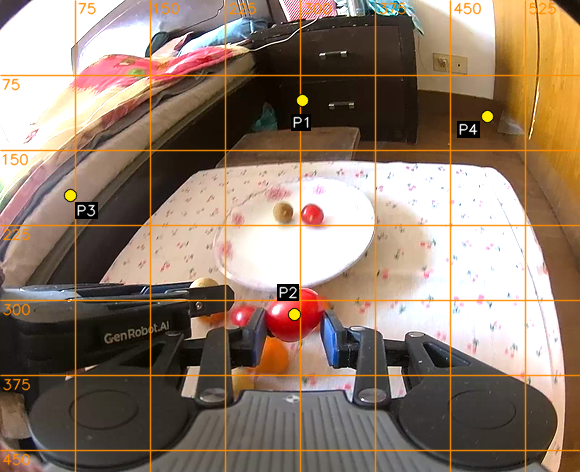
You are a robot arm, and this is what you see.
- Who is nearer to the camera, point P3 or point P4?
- Point P3
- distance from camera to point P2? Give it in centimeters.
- 13.4 cm
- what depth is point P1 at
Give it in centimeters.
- 89.6 cm
